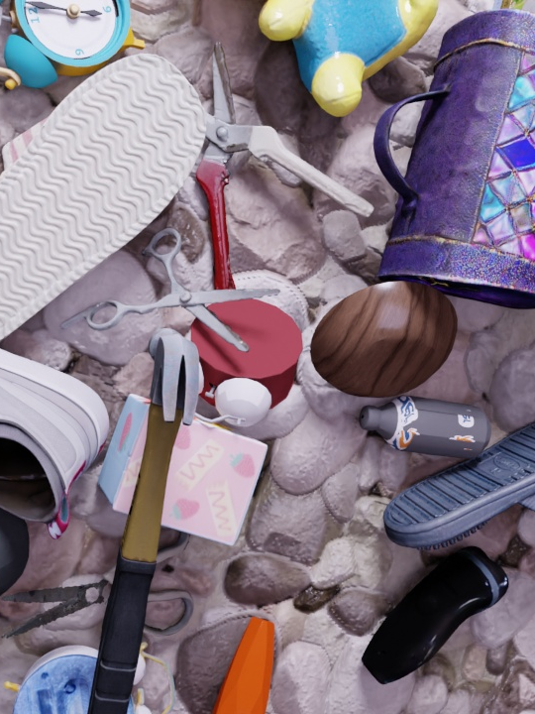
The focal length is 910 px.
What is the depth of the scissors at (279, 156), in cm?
70.7
